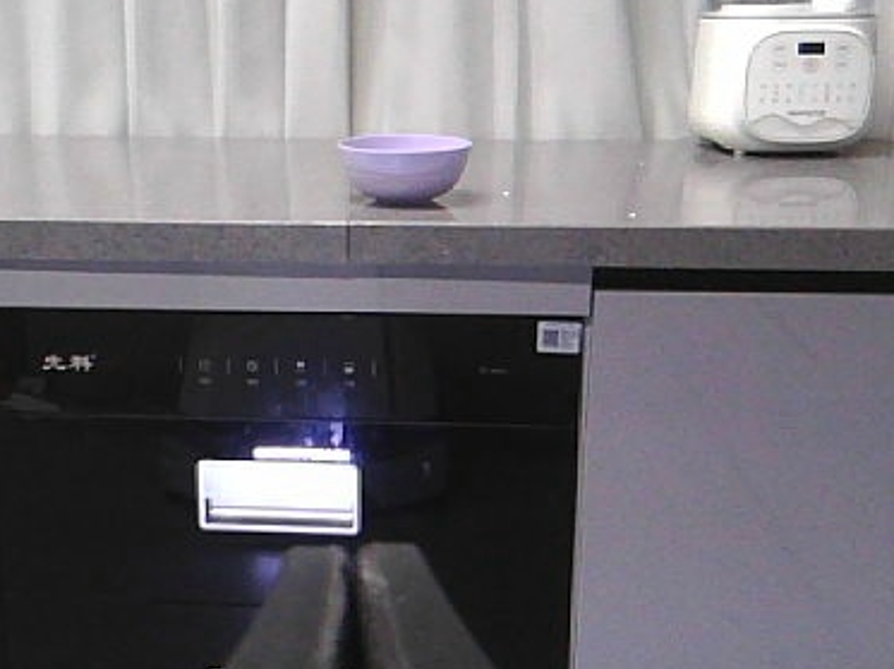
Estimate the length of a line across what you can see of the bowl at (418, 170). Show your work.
Real size ~ 11.3 cm
Opposite edges: (346, 170), (463, 170)
Size in the image = 463 - 346 = 117 px
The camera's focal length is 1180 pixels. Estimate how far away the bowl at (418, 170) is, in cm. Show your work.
Distance = focal length * real size / size in the image = 1180 * 11.3 / 117 = 114.0 cm
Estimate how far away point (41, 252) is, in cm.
109.2
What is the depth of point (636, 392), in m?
1.08
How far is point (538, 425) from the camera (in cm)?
110.7
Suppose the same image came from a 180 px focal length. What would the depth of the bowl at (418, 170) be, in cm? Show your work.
Distance = focal length * real size / size in the image = 180 * 11.3 / 117 = 17.4 cm
